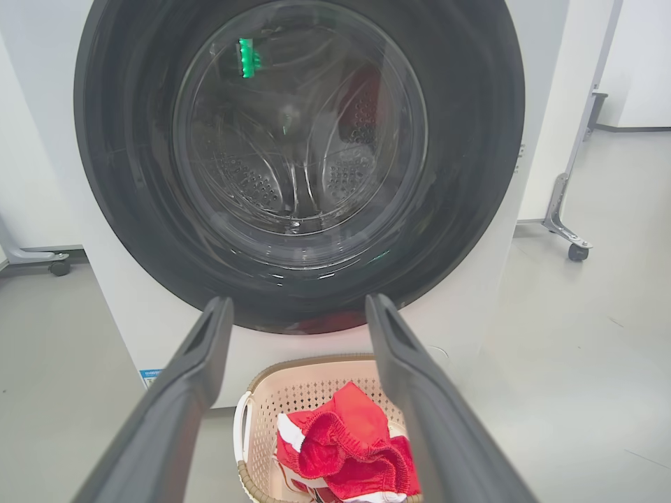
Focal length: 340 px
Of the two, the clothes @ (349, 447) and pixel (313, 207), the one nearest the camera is the clothes @ (349, 447).
